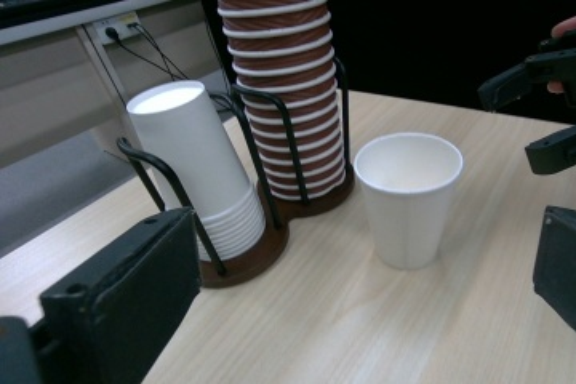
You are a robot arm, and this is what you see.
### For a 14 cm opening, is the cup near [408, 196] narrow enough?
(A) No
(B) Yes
B

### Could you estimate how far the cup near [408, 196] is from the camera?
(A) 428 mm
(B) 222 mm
B

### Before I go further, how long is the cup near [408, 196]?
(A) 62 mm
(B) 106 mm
B

